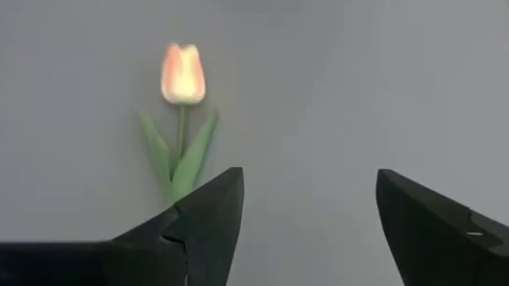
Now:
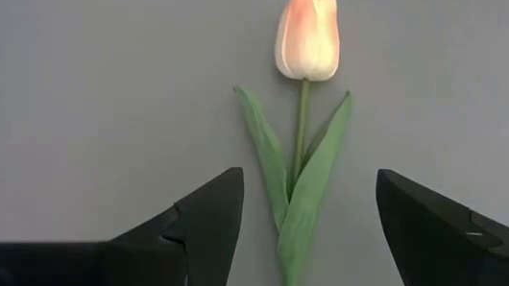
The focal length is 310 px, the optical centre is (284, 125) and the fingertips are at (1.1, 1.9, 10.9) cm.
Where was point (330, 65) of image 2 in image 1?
[196, 93]
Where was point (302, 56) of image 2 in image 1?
[176, 89]
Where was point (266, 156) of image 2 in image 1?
[155, 154]
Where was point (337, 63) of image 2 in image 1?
[203, 92]
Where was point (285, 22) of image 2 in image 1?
[165, 67]
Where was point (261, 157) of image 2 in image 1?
[152, 156]
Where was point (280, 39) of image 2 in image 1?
[162, 79]
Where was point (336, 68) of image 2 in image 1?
[203, 96]
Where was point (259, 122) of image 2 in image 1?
[150, 131]
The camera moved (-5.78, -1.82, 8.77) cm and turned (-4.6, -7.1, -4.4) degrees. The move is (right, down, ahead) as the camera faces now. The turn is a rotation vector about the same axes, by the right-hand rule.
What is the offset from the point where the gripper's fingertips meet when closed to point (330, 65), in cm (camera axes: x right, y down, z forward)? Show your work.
In image 1: (196, 93)
Lens distortion: small
With the camera's turn undone = (196, 93) rotated by (4.6, 7.1, 4.4) degrees = (239, 64)
Parallax in x = 239 - 330 = -91 px
Pixels from centre = 239 - 284 = -45 px
Depth = (focal length * move right - pixels from centre * move ahead) / parallax = (310 * (-5.78) - (-45) * 8.77) / (-91) = (-1791.8 - (-394.65)) / (-91) = -1397.15 / (-91) = 15.4 cm
Right of the camera = (x - centre x) * depth / focal length = (330 - 284) * 15.4 / 310 = 2.3 cm
Down from the camera = (y - centre y) * depth / focal length = (65 - 125) * 15.4 / 310 = -3.0 cm
From the fingertips = (right, down, depth) - fingertips = (2.3, -3.0, 15.4) - (1.1, 1.9, 10.9) = (1.2, -4.9, 4.5) cm
If I closed now, would that point be between the fingertips? no
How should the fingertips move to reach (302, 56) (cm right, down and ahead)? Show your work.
In image 1: (176, 89)
Lens distortion: small
With the camera's turn undone = (176, 89) rotated by (4.6, 7.1, 4.4) degrees = (220, 59)
Parallax in x = 220 - 302 = -82 px
Pixels from centre = 220 - 284 = -64 px
Depth = (focal length * move right - pixels from centre * move ahead) / parallax = (310 * (-5.78) - (-64) * 8.77) / (-82) = (-1791.8 - (-561.28)) / (-82) = -1230.52 / (-82) = 15.0 cm
Right of the camera = (x - centre x) * depth / focal length = (302 - 284) * 15.0 / 310 = 0.9 cm
Down from the camera = (y - centre y) * depth / focal length = (56 - 125) * 15.0 / 310 = -3.3 cm
From the fingertips = (right, down, depth) - fingertips = (0.9, -3.3, 15.0) - (1.1, 1.9, 10.9) = (-0.2, -5.2, 4.1) cm
If I closed now, would that point be between the fingertips? no
